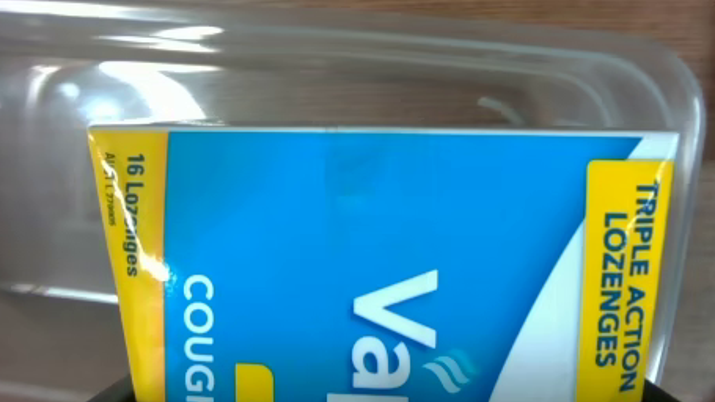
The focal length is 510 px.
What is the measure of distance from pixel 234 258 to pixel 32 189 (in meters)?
0.22

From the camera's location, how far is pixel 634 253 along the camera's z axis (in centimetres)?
6.5

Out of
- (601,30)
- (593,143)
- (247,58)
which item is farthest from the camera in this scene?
(247,58)

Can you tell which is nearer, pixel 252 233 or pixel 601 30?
pixel 252 233

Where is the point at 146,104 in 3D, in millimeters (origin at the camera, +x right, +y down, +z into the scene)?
(-91, -42, 226)

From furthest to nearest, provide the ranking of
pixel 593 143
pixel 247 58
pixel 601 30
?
pixel 247 58 > pixel 601 30 > pixel 593 143

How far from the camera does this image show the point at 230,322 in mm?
73

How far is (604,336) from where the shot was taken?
0.07 meters

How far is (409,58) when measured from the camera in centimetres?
20.5

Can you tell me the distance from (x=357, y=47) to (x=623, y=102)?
10.9 cm

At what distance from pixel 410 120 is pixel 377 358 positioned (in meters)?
0.15

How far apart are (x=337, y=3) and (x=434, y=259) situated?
16.2 centimetres

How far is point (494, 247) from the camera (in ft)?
0.23

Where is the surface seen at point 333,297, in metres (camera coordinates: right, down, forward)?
(-0.003, 0.013, 0.072)

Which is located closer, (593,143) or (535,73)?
(593,143)

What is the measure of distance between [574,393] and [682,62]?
0.570 feet

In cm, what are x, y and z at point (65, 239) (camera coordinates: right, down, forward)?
(-13.5, 1.8, 24.7)

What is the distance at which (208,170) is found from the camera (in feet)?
0.24

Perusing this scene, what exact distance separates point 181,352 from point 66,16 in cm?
20.5

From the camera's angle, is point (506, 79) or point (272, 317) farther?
point (506, 79)

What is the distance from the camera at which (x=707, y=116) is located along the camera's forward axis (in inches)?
7.48

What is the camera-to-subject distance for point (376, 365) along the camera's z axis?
7.2 centimetres

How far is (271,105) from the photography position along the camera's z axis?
0.22 metres
